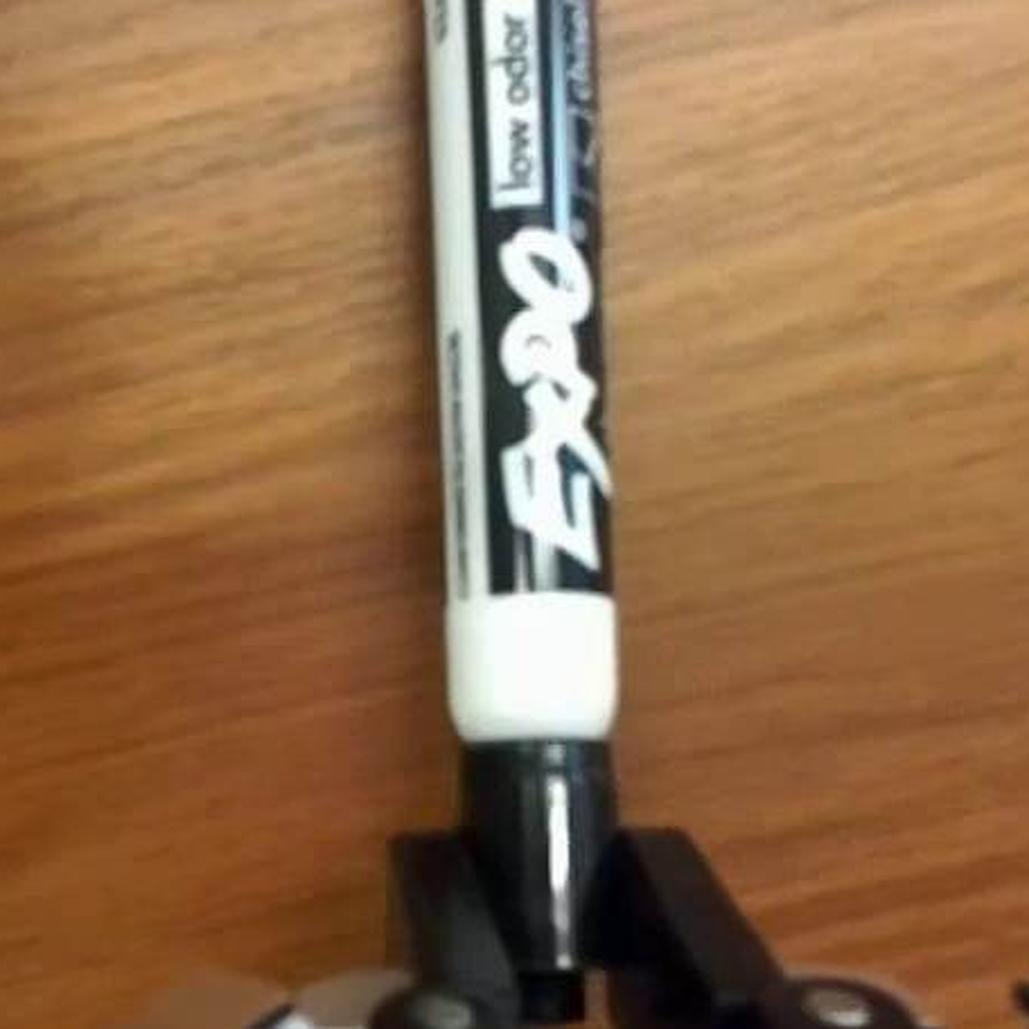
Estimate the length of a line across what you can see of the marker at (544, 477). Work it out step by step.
Physical span ≈ 1.7 cm
Endpoints: (443, 481), (609, 475)
Span in the image = sqrt((609 - 443)^2 + (481 - 475)^2) = 166 px
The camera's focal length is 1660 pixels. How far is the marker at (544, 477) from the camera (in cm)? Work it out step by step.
Distance from the camera = focal length * physical span / span in the image = 1660 * 1.7 / 166 = 17.0 cm
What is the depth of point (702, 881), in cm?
15.6
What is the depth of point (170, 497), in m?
0.197
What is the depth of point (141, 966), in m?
0.203
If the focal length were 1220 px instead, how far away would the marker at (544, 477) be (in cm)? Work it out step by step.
Distance from the camera = focal length * physical span / span in the image = 1220 * 1.7 / 166 = 12.5 cm
